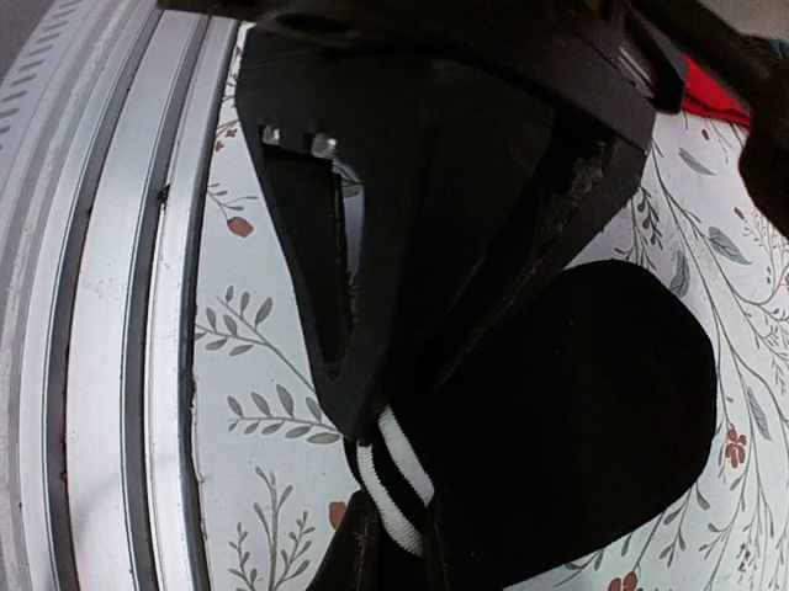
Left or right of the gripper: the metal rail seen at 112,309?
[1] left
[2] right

[1] left

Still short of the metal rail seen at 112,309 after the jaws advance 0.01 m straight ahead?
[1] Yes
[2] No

[1] Yes

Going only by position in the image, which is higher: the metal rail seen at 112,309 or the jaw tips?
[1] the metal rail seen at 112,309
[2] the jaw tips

[1] the metal rail seen at 112,309

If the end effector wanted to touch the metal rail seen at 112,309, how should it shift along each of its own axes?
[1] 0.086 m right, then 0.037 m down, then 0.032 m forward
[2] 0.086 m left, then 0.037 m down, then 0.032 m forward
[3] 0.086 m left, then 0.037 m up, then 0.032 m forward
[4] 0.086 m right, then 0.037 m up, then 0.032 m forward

[3] 0.086 m left, then 0.037 m up, then 0.032 m forward

